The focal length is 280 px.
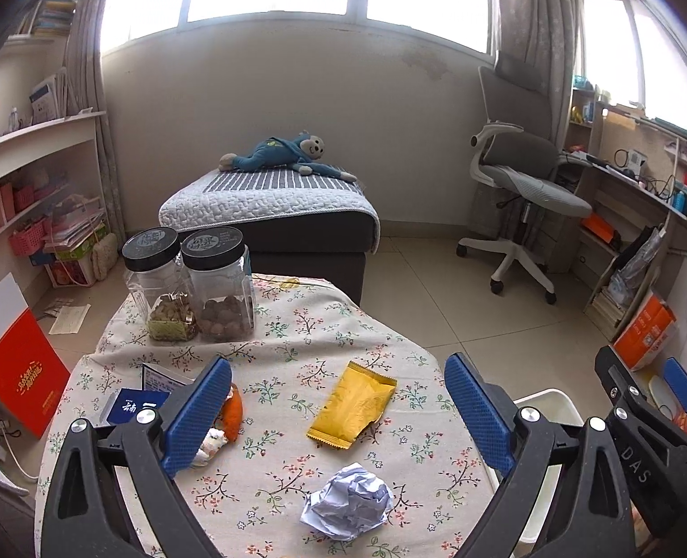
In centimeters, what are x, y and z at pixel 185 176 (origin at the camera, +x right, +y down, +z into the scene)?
(-72.1, -47.3, 104.7)

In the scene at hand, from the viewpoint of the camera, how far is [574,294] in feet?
3.695

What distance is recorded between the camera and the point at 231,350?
14.53 inches

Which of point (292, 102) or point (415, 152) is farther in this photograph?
point (415, 152)

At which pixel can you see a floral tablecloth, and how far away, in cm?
(299,335), 42.9 cm

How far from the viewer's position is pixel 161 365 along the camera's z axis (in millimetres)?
334

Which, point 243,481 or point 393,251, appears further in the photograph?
point 393,251

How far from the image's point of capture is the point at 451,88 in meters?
1.019

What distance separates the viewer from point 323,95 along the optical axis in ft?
3.232

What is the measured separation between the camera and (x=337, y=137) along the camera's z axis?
1.103 m

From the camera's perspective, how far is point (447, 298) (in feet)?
3.285

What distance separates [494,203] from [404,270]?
592mm

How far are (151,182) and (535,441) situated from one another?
1449mm

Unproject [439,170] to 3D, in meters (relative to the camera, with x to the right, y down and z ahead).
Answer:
(0.490, -0.550, 1.263)

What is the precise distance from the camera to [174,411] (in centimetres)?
6.9

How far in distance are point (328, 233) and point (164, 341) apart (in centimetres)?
43.5

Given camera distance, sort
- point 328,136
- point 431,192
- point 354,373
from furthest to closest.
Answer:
point 431,192
point 328,136
point 354,373

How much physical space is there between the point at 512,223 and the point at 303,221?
45.33 inches
